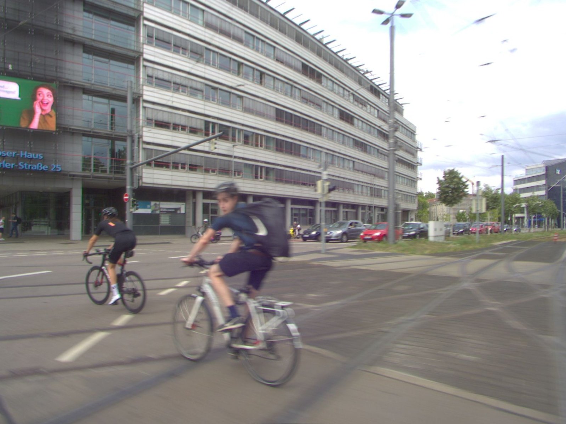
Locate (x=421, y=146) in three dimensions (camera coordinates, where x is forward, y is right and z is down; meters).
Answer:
(79.32, 31.90, -14.34)

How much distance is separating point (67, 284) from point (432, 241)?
76.7 feet

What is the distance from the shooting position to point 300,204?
4382cm

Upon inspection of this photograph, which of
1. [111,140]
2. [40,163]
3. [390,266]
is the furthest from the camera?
[111,140]

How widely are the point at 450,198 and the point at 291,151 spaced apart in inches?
736

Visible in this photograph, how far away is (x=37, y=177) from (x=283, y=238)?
29087 mm

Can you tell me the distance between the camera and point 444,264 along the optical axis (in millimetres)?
13522

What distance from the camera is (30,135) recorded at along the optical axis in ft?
84.1

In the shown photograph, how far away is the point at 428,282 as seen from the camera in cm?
914

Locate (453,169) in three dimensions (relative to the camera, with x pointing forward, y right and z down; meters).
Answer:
(28.84, 14.28, -3.42)

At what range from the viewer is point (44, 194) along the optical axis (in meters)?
33.3

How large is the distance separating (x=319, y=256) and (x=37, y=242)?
2088 centimetres

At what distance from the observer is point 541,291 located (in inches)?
314

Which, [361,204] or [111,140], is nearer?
[111,140]

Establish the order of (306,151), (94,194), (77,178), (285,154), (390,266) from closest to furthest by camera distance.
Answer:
(390,266) < (77,178) < (94,194) < (285,154) < (306,151)

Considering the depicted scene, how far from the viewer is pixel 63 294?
7.51 m

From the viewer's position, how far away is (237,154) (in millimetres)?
34728

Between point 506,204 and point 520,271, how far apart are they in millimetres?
40217

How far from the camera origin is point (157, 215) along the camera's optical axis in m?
31.4

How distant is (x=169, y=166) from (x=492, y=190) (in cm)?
3391

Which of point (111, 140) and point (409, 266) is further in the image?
point (111, 140)

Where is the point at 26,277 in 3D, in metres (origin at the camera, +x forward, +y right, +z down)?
(9.45, -6.89, 1.69)
